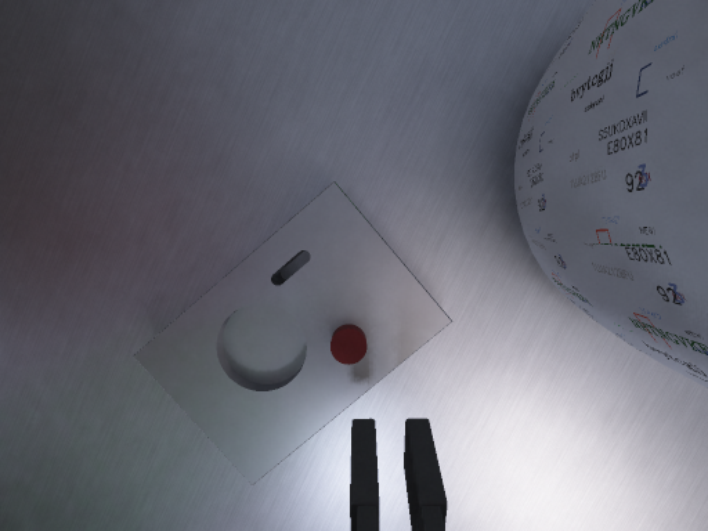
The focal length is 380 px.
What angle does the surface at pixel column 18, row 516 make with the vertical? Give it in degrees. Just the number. 90
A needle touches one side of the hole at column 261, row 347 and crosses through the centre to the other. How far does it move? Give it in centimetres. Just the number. 4.2
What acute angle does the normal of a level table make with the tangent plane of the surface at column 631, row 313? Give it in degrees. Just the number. 3
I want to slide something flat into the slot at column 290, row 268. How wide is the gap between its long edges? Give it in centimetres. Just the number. 0.6
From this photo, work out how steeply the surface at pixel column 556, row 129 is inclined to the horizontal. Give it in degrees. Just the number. 85
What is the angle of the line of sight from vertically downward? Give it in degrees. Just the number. 5
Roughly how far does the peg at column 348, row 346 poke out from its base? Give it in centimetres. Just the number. 0.8
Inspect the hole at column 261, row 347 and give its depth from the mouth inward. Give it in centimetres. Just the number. 0.8
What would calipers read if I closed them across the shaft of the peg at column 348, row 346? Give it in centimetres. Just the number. 1.6
